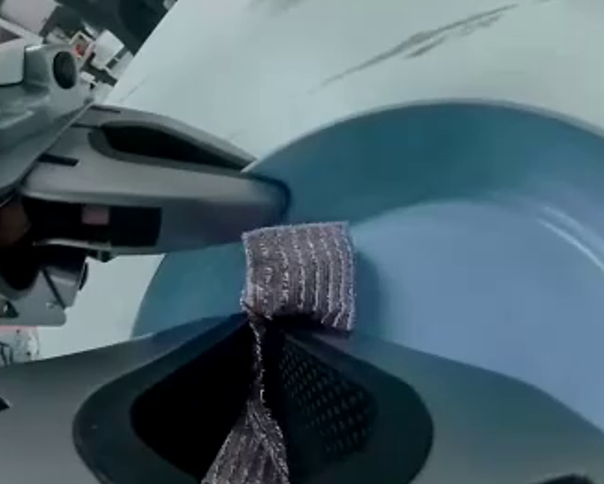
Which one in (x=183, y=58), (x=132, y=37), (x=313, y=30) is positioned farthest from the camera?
(x=132, y=37)

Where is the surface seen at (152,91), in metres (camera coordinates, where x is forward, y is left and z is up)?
(0.264, 0.175, 0.172)

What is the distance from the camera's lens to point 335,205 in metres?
0.13

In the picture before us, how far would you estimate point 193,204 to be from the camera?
0.311 ft

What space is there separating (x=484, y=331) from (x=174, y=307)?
5.57 inches

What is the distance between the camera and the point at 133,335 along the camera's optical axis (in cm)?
13.2

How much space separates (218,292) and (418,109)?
0.417 feet

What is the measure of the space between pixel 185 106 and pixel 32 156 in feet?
0.62

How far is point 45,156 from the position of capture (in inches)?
2.75

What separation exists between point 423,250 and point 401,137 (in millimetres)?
47

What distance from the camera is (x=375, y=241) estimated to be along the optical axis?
0.411 feet

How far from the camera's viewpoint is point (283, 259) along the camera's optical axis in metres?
0.11

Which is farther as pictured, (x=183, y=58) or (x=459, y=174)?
(x=183, y=58)

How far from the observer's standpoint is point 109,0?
58.1 cm

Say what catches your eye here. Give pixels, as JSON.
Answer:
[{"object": "silvery woven mesh scrubber", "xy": [296, 272]}]

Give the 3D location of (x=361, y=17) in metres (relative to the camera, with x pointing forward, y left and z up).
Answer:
(0.155, -0.047, 0.153)

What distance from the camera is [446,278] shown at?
0.11 m

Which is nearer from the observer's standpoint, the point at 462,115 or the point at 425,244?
the point at 462,115
